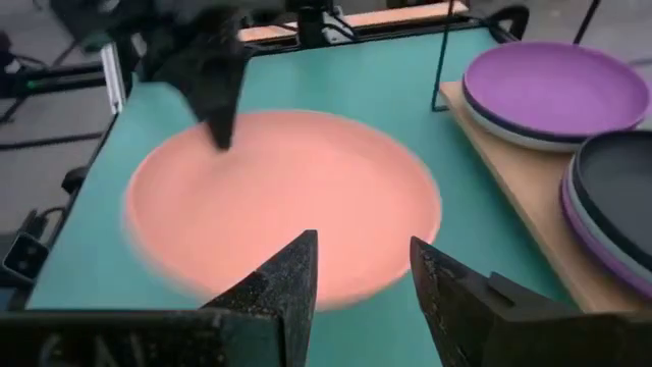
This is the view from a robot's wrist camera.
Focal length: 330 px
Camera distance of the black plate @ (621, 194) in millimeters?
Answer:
280
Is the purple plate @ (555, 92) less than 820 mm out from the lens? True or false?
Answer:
True.
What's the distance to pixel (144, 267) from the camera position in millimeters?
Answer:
354
